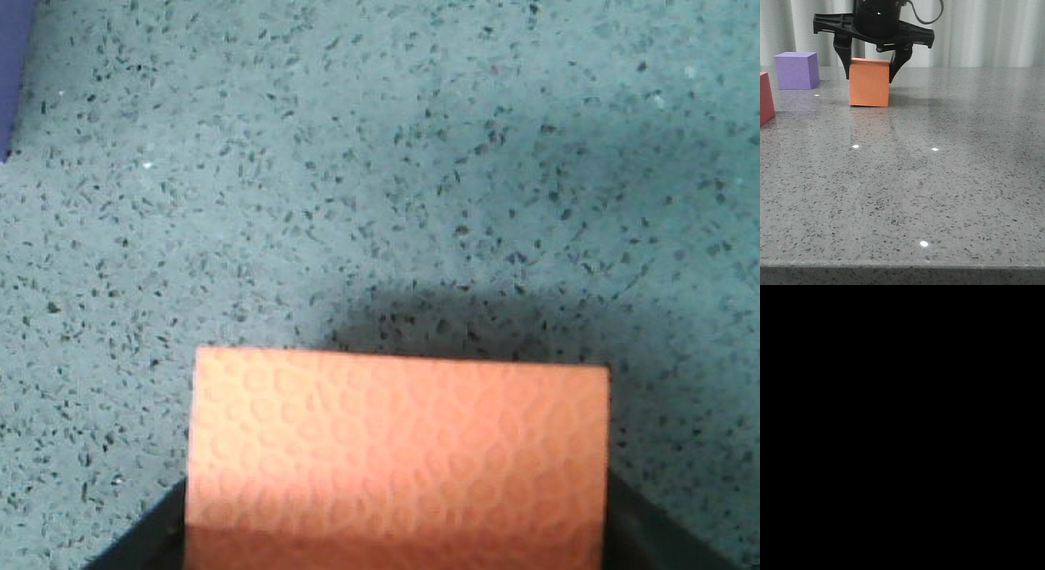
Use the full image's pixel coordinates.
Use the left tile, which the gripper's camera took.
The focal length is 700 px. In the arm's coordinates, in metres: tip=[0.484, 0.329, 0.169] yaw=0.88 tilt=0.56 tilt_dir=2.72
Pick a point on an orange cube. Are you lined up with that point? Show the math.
Orange cube: pixel (396, 522)
Where the gripper would land: (396, 519)
Offset right in the image ≈ 0.005 m
Offset up in the image ≈ 0.002 m
Image right, in the arm's axes = (cos(yaw), sin(yaw)) = (cos(0.88), sin(0.88)) = (0.637, 0.771)
Image up, in the arm's axes = (-sin(yaw), cos(yaw)) = (-0.771, 0.637)
Move = offset right * image right + offset up * image up = 0.005 * (0.637, 0.771) + 0.002 * (-0.771, 0.637) = (0.002, 0.005) m
Target = tip + move = (0.484, 0.329) + (0.002, 0.005) = (0.486, 0.334) m
Distance to move = sqrt(0.002^2 + 0.005^2) = 0.005 m
Lined up (within 0.02 m)? 0.005 < 0.02, so yes
